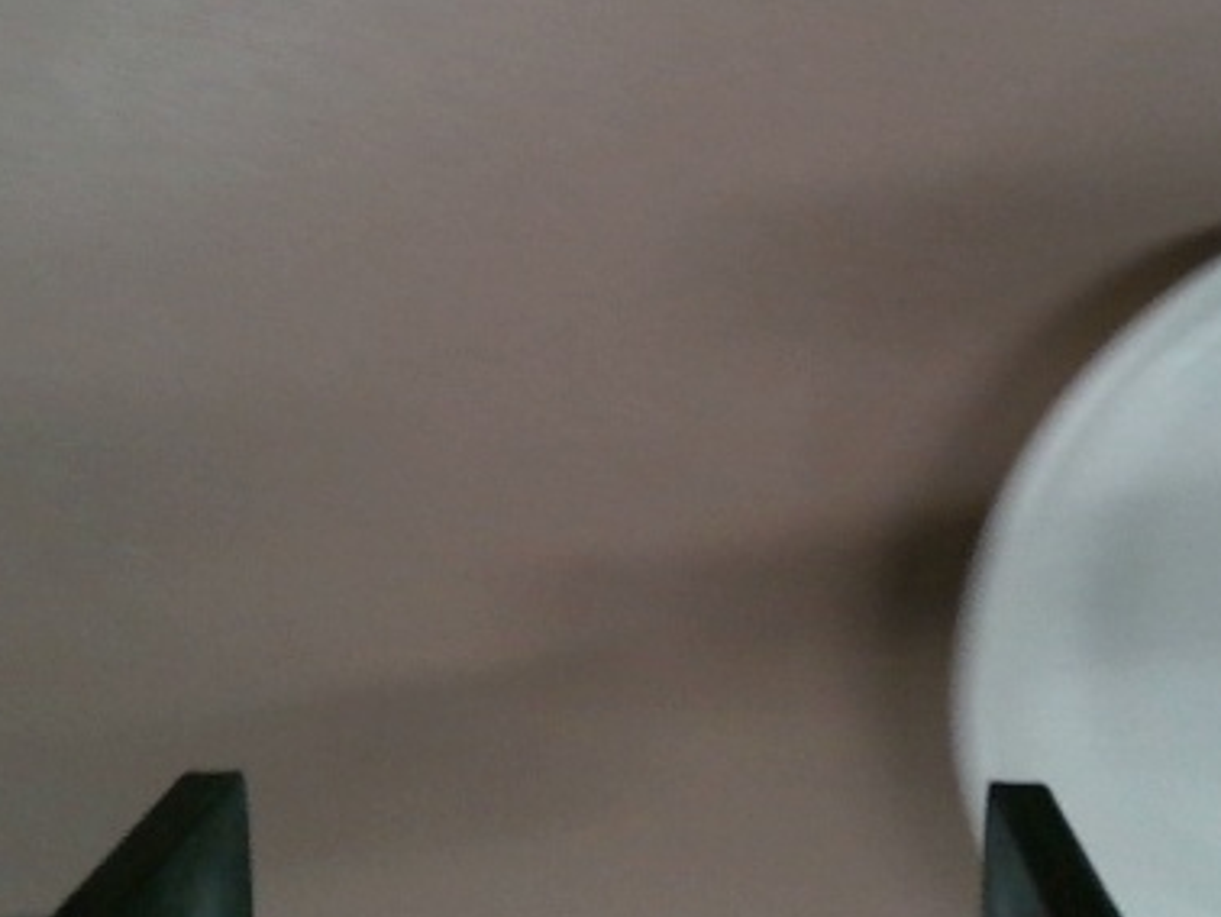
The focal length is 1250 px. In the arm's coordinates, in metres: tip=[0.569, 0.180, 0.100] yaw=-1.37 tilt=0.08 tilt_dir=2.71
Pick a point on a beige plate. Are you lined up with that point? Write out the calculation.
Beige plate: at (1216, 414)
Spot straight below the gripper: (676, 546)
Gap right in the picture ~ 0.110 m
Gap up in the picture ~ 0.030 m
Picture right, in the arm's axes = (cos(yaw), sin(yaw)) = (cos(-1.37), sin(-1.37)) = (0.199, -0.980)
Picture up, in the arm's axes = (-sin(yaw), cos(yaw)) = (0.980, 0.199)
Move = gap right * picture right + gap up * picture up = 0.110 * (0.199, -0.980) + 0.030 * (0.980, 0.199) = (0.051, -0.102) m
New position = tip + move = (0.569, 0.180) + (0.051, -0.102) = (0.620, 0.078) m
Length of the move = sqrt(0.051**2 + (-0.102)**2) = 0.114 m
Lined up (within 0.02 m)? 0.114 >= 0.02, so no
